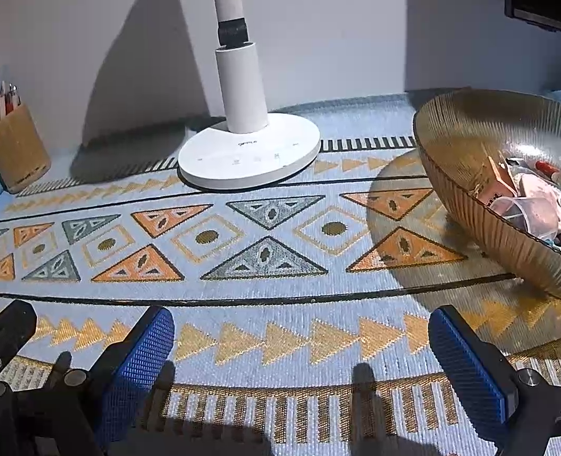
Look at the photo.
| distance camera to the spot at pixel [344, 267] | 21.2 centimetres. |
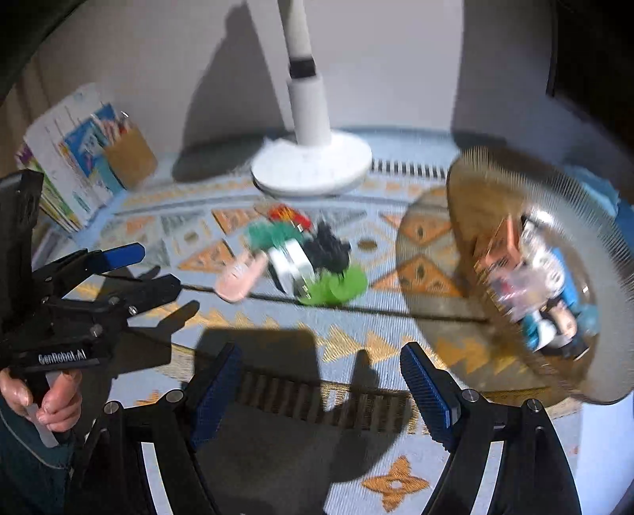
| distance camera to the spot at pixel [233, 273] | 20.4 centimetres. |
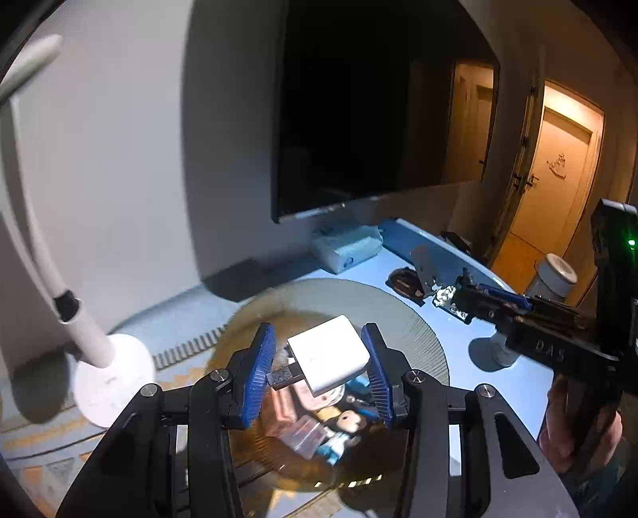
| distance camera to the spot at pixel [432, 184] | 51.7 centimetres. |
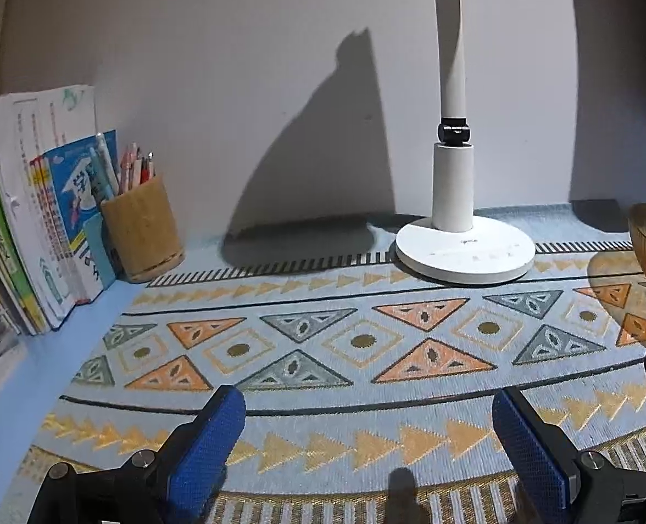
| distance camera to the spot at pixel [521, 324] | 23.5 centimetres. |
